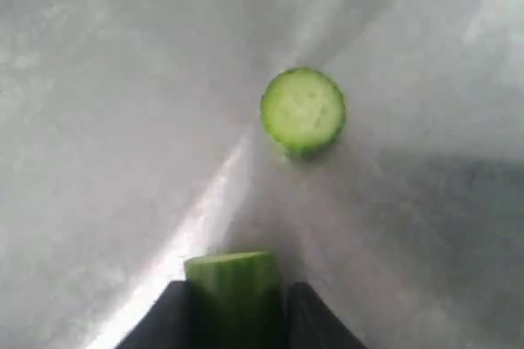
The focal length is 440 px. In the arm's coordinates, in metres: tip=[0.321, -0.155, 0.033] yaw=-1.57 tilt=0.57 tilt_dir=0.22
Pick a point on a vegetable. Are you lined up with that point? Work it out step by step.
Vegetable: pixel (235, 307)
Where the gripper would land: (240, 314)
Error right in the image ≈ 0.000 m
Error up in the image ≈ 0.003 m
Image right, in the arm's axes = (cos(yaw), sin(yaw)) = (cos(-1.57), sin(-1.57)) = (0.001, -1.000)
Image up, in the arm's axes = (-sin(yaw), cos(yaw)) = (1.000, 0.001)
Move = error right * image right + error up * image up = 0.000 * (0.001, -1.000) + 0.003 * (1.000, 0.001) = (0.003, 0.000) m
Target = tip + move = (0.321, -0.155) + (0.003, 0.000) = (0.324, -0.155) m
Length of the move = sqrt(0.003^2 + 0.000^2) = 0.003 m
Lined up (within 0.02 m)? 0.003 < 0.02, so yes
